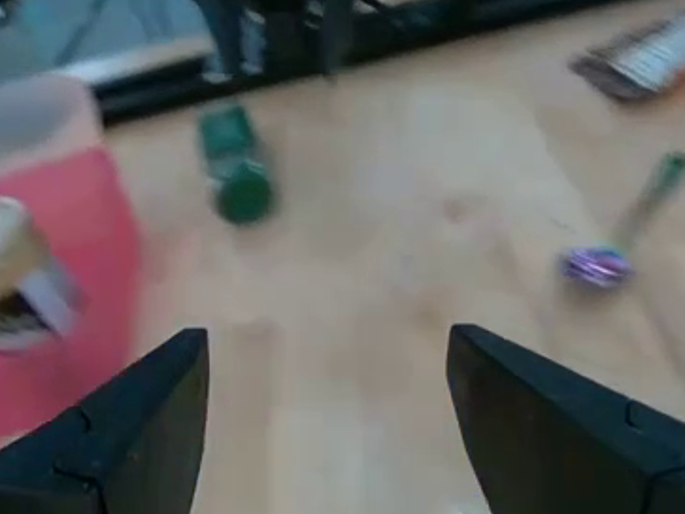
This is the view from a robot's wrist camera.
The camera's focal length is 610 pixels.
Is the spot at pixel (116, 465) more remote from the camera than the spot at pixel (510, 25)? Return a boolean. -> False
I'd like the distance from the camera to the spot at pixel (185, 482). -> ~8.7 centimeters
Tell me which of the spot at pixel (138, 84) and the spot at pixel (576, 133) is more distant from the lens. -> The spot at pixel (138, 84)
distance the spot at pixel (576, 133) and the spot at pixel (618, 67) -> ~6.8 centimeters
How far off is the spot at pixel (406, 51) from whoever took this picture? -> ~54.8 centimeters
